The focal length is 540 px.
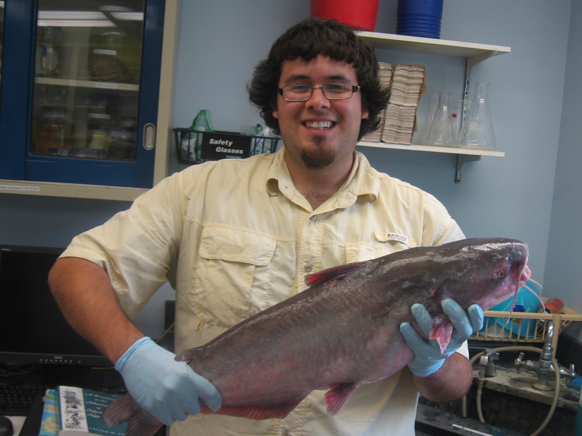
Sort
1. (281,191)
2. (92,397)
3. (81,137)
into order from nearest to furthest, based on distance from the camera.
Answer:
(281,191), (92,397), (81,137)

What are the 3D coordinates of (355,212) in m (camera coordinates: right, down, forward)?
(0.18, -0.01, 1.53)

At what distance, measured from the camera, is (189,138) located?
262cm

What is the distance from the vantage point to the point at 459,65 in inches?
113

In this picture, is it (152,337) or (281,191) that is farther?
(152,337)

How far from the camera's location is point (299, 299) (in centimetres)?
115

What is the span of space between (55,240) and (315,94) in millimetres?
1863

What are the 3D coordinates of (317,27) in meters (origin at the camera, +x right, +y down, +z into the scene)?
(0.08, -0.56, 1.60)

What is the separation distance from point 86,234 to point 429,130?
6.11ft

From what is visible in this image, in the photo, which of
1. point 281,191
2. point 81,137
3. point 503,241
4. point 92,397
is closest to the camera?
point 503,241

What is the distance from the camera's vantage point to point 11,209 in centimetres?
278

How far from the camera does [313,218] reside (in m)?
1.48

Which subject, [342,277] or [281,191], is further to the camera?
[281,191]

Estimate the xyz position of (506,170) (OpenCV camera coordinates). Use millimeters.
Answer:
(1173, -260, 2922)

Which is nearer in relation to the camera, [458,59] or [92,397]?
[92,397]

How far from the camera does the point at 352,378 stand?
3.73 ft

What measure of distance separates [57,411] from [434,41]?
226cm

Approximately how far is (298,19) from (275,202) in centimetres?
161

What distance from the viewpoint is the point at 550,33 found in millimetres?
2902

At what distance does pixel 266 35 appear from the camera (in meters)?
2.81

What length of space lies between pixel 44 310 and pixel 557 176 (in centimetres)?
268

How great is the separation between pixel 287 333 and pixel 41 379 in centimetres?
188

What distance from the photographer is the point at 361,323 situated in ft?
3.64
